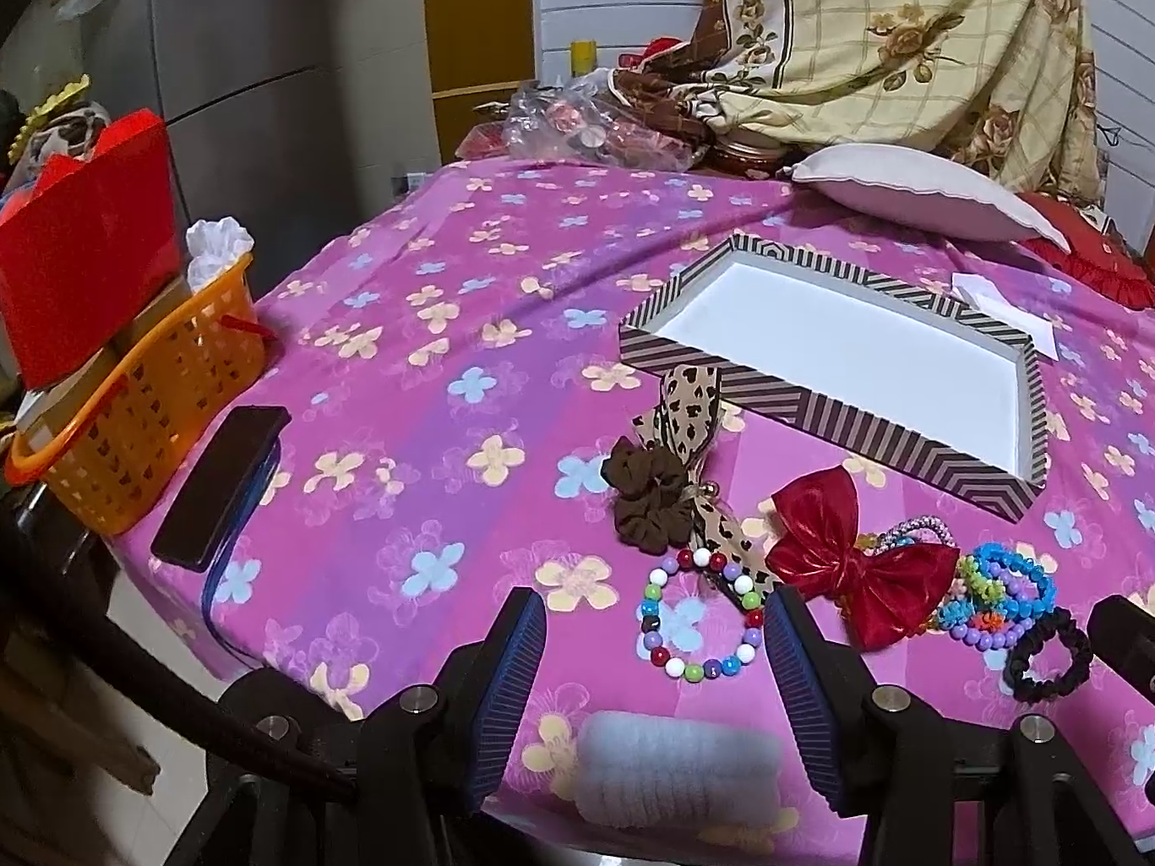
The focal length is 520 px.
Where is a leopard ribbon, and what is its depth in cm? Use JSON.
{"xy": [684, 426], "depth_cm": 29.1}
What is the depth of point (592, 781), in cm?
17.3
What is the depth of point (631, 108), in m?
0.858
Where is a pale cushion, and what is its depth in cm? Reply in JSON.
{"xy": [905, 185], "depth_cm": 54.6}
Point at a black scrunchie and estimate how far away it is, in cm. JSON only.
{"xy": [1055, 623], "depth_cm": 23.4}
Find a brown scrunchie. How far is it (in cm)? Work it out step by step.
Position in the image: (651, 513)
Edges: (637, 446), (664, 551)
Apparent size = √((664 - 637)² + (551 - 446)²) = 108 px
Actual size ≈ 5.8 cm
Distance from the camera = focal length · actual size / apparent size = 520 · 5.8 / 108 = 27.9 cm
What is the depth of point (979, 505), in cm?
30.9
